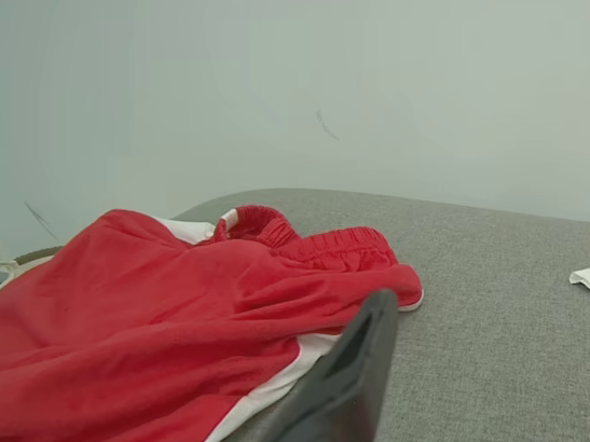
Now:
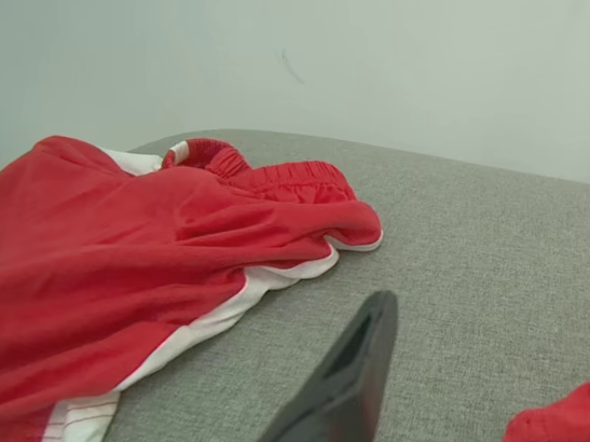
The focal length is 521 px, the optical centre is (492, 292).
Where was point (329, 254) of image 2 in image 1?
hidden
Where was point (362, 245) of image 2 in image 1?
[405, 306]
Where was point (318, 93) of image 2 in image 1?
[352, 148]
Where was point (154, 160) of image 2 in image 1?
[206, 227]
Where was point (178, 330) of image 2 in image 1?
[240, 401]
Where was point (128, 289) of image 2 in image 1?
[193, 364]
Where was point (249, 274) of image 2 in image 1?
[302, 342]
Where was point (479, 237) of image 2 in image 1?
[515, 291]
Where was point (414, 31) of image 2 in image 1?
[441, 87]
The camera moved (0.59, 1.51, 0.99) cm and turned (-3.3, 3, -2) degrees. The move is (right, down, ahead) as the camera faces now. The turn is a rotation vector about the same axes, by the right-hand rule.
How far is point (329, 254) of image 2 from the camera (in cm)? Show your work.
Same point in image 1: hidden, so can't triangulate
Depth: about 26.6 cm
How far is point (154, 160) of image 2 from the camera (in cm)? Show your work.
Same point in image 1: (206, 227)
Lens distortion: too large to triangulate
Depth: about 34.5 cm
